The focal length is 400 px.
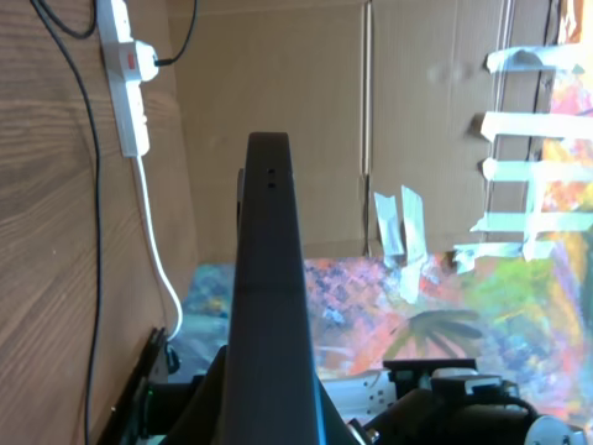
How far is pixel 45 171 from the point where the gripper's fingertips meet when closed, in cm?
36.3

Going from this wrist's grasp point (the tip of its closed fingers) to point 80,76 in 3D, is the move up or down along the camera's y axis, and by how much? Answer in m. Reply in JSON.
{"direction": "up", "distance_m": 0.203}

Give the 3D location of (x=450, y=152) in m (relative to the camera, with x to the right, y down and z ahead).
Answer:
(0.373, -0.170, 1.005)

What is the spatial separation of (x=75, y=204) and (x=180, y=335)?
0.777 metres

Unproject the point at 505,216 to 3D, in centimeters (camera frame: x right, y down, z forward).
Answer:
(53.9, -1.4, 107.4)

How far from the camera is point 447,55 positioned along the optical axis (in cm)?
92.8

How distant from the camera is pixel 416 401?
12.35 inches

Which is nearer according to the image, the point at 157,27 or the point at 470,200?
the point at 157,27

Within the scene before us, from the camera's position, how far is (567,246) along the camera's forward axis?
3.666ft

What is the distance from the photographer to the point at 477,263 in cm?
111.7

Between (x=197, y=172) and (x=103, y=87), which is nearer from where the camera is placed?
(x=103, y=87)

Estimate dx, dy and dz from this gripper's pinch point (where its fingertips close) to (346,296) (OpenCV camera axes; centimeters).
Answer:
(14.4, 17.0, 103.1)

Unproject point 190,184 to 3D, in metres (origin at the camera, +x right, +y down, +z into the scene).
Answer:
(-0.264, -0.094, 0.985)

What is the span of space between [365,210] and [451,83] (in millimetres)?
355

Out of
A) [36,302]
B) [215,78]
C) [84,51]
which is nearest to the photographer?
[36,302]

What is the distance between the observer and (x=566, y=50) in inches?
37.13

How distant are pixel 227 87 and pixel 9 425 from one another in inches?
30.85

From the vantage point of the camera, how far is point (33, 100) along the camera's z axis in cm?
35.1

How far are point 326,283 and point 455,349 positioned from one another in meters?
0.447

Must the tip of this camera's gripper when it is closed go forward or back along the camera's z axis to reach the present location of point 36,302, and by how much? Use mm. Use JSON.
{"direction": "forward", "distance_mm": 244}

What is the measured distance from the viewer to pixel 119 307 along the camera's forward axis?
51.3 cm

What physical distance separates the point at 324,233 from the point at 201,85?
1.541ft

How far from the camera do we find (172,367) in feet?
2.180

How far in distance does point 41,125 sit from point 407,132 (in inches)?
31.84

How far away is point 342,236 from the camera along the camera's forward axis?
1.061m

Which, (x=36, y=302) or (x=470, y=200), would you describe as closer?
(x=36, y=302)

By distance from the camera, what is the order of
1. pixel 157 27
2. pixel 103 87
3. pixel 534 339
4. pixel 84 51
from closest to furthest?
pixel 84 51 < pixel 103 87 < pixel 157 27 < pixel 534 339
